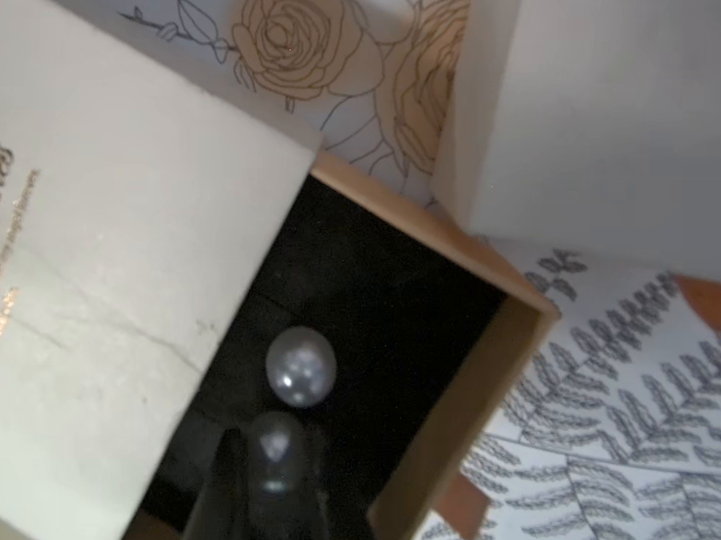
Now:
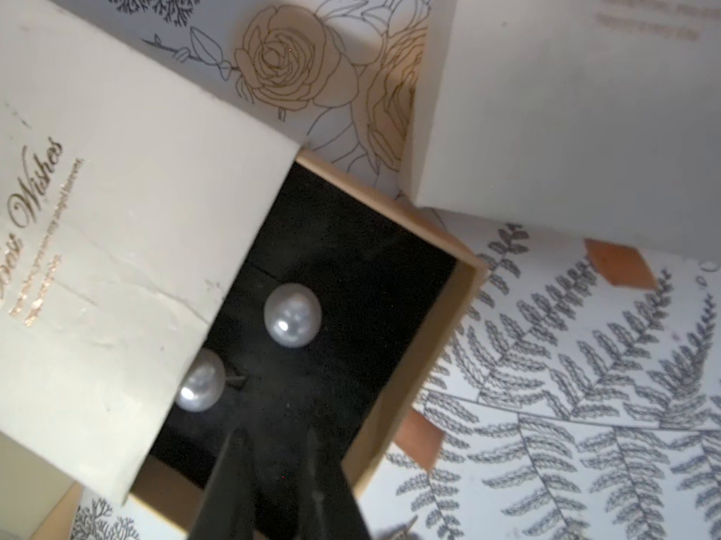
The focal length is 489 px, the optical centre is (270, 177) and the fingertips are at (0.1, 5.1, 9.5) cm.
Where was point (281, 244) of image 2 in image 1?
[291, 269]
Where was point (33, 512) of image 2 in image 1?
out of view
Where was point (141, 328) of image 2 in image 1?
[119, 376]
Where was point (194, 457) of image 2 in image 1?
[182, 508]
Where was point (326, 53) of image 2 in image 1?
[345, 29]
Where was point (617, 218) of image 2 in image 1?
out of view
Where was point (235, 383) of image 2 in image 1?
[234, 429]
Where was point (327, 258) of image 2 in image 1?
[347, 287]
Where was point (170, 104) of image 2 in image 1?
[149, 99]
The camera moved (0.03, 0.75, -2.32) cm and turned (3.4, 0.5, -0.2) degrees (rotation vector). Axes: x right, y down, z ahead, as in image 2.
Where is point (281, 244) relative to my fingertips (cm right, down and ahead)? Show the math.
Same point in image 1: (291, 269)
Lens distortion: small
Corrected for the turn = (291, 269) rotated by (-3.4, -0.5, 0.2) degrees = (287, 299)
Disparity in y = 299 − 244 = 55 px
Pixels from centre = 299 − 177 = 122 px
Depth = (focal length × move down − pixels from centre × move ahead) ÷ disparity = (489 × 0.75 − 122 × (-2.32)) ÷ 55 = (366.75 − (-283.04)) ÷ 55 = 649.79 ÷ 55 = 11.8 cm
Right of the camera = (x − centre x) × depth ÷ focal length = (281 − 270) × 11.8 ÷ 489 = 0.3 cm
Down from the camera = (y − centre y) × depth ÷ focal length = (244 − 177) × 11.8 ÷ 489 = 1.6 cm
From the fingertips = (right, down, depth) − fingertips = (0.3, 1.6, 11.8) − (0.1, 5.1, 9.5) = (0.2, -3.5, 2.3) cm
Is that point where the fingertips would close? no
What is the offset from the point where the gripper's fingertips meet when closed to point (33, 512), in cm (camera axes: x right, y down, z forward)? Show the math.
Same point in image 1: out of view, so can't triangulate
Depth by eye ≈ 13.0 cm
Right of the camera ≈ -6.4 cm
Down from the camera ≈ 8.3 cm
From the fingertips = (right, down, depth) − fingertips = (-6.4, 8.3, 13.0) − (0.1, 5.1, 9.5) = (-6.5, 3.2, 3.5) cm
Is that point where the fingertips would close? no
